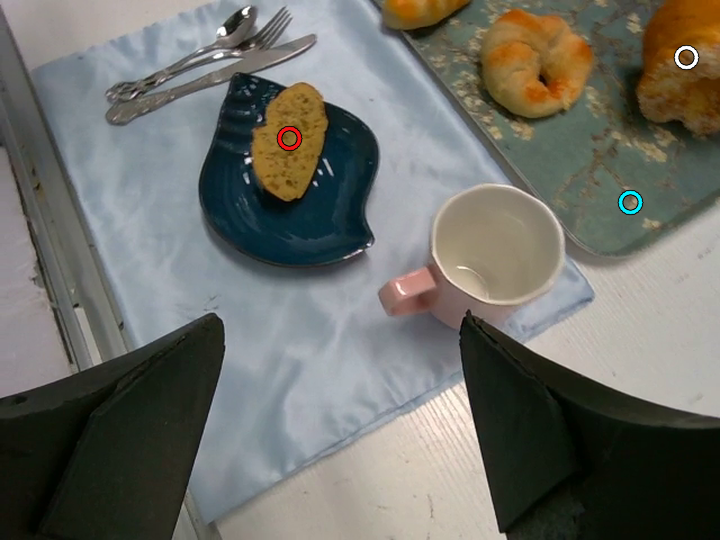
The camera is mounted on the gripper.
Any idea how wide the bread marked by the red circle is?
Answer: 0.062 metres
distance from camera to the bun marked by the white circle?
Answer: 0.354 metres
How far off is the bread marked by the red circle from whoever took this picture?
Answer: 0.373 metres
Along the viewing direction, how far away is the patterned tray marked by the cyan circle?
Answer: 0.402 metres
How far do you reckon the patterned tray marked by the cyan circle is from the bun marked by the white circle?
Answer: 0.121 metres
